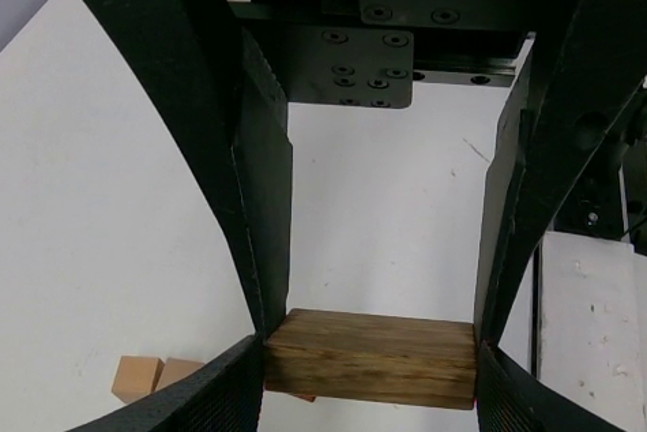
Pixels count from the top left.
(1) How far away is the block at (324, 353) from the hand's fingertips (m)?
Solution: 0.012 meters
